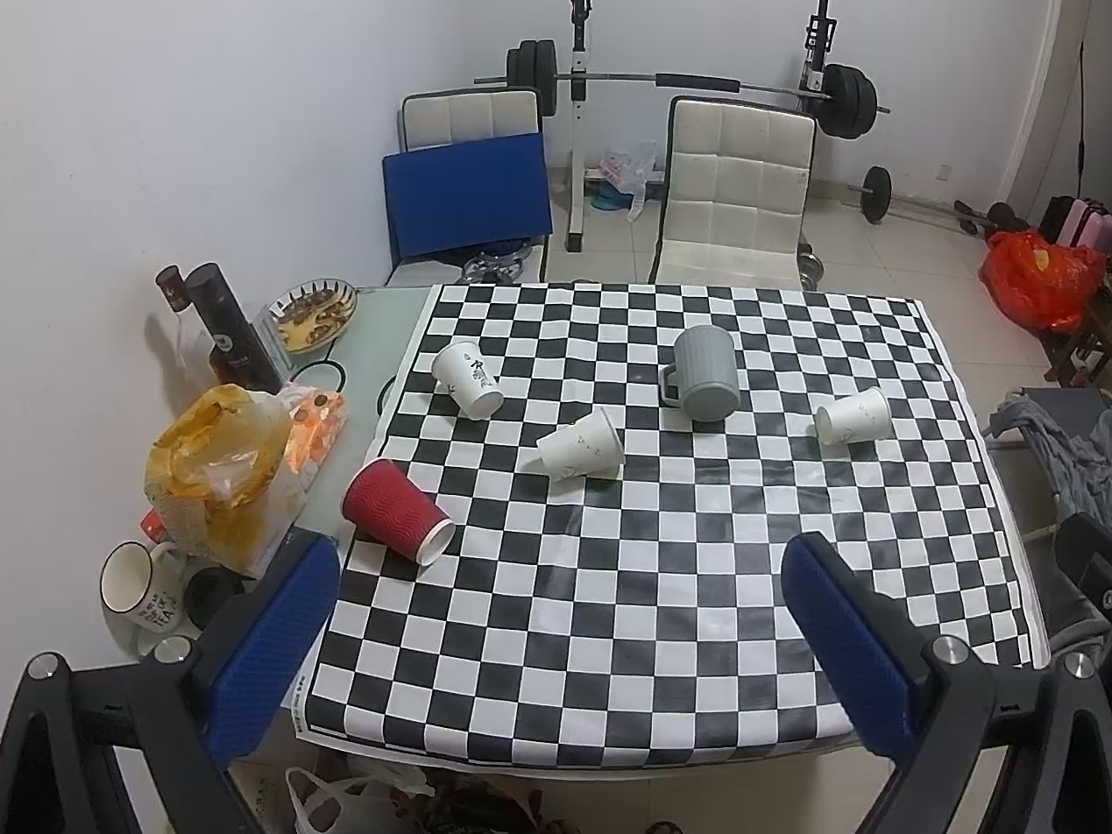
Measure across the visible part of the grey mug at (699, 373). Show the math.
Actual span ≈ 13.3 cm
Endpoints: (694, 325), (706, 423)
Span in the image = √((706 − 694)² + (423 − 325)²) = 99 px
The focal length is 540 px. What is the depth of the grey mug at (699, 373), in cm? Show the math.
Depth = focal length × actual span ÷ span in the image = 540 × 13.3 ÷ 99 = 72.5 cm
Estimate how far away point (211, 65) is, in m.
0.602
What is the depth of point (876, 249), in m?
2.254
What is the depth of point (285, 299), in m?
0.891
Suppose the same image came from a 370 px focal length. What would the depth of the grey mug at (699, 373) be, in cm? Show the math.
Depth = focal length × actual span ÷ span in the image = 370 × 13.3 ÷ 99 = 49.7 cm
